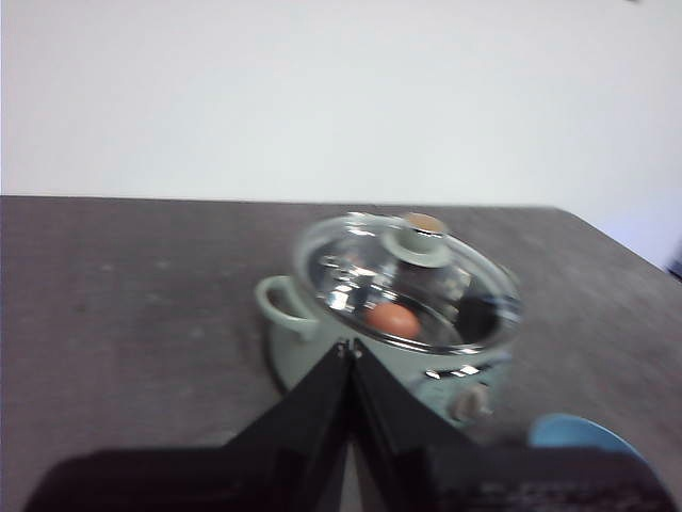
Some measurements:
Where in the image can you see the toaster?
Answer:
I can't spot any toaster.
how far left-right is the brown egg at column 394, row 319 relative to the hand
Answer:
Best guess: 4.9 cm right.
